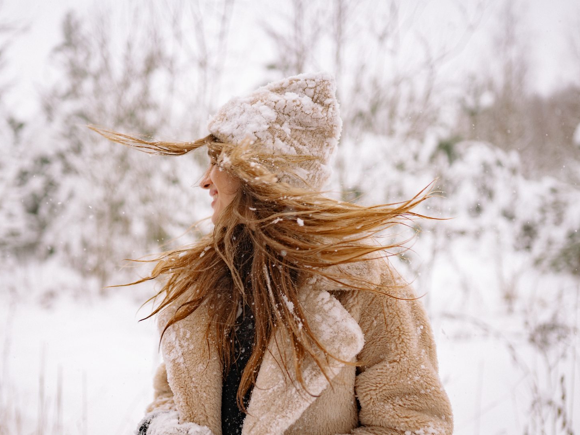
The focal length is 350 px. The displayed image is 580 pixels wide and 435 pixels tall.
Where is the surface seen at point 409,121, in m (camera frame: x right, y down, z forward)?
(1.74, -1.43, 5.39)

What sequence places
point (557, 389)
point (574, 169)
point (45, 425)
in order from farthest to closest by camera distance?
point (574, 169) → point (557, 389) → point (45, 425)

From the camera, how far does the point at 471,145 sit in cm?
614

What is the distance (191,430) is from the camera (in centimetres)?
118

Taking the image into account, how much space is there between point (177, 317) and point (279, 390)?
0.49m

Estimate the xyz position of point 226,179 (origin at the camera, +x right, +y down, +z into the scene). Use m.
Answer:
(-0.26, -0.15, 1.39)

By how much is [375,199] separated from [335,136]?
13.6ft

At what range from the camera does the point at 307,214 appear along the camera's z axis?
1274 mm

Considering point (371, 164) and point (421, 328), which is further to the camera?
point (371, 164)

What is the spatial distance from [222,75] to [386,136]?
2.78 metres

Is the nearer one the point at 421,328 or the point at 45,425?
the point at 421,328

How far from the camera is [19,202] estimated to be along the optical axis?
8.93 meters

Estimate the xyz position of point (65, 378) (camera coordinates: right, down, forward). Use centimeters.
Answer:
(-230, 166, 336)

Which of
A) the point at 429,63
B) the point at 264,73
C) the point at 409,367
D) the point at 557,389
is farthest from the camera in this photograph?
the point at 264,73

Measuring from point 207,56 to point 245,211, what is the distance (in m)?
4.73

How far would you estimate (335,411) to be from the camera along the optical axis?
1.21 metres

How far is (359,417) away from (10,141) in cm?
951

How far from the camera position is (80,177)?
854 centimetres

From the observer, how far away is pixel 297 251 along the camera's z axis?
1.25 m

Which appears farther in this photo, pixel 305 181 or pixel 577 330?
pixel 577 330

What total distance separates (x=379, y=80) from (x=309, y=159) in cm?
402

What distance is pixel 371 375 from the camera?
3.87 feet

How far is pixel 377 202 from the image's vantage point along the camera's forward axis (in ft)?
17.5
